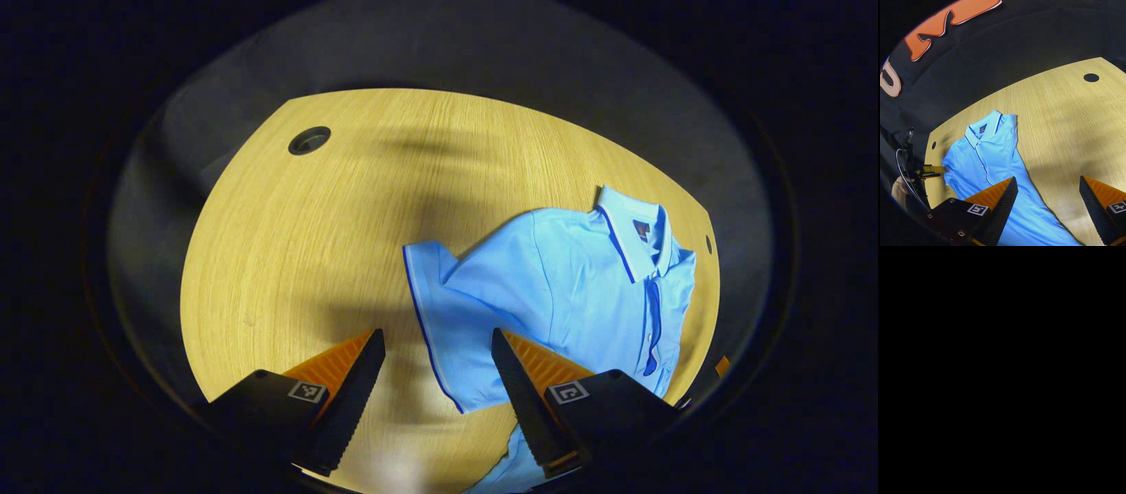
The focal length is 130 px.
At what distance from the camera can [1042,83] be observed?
0.383 m

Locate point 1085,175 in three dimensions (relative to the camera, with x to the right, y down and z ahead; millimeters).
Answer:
(141, 111, 163)

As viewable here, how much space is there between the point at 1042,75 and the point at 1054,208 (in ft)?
1.546

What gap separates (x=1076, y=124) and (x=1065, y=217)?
0.230m

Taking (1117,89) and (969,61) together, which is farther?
(969,61)

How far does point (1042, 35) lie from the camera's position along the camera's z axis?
0.901 ft

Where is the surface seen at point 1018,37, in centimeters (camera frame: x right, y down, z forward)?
(1.7, -29.8, 29.2)

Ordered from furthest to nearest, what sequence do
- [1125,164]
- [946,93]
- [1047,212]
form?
[946,93] > [1047,212] > [1125,164]

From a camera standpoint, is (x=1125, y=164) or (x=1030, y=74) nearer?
(x=1125, y=164)

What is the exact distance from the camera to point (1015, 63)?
395 millimetres

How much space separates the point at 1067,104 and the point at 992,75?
1.018 feet

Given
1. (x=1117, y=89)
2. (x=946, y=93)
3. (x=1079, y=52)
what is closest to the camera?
(x=1117, y=89)

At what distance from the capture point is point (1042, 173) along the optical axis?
0.217 meters

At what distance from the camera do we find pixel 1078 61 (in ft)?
1.168

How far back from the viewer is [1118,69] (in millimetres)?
227

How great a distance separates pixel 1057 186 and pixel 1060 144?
0.332 ft

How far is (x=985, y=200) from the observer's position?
0.304 ft

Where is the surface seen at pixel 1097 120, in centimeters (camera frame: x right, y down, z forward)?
(20.1, -0.8, 20.3)

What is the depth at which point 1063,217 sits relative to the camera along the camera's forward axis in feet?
0.457

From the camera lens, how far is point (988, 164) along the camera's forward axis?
0.980 ft

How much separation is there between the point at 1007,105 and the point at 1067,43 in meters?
0.327

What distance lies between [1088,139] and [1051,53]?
35.4cm

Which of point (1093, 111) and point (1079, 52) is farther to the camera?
point (1079, 52)
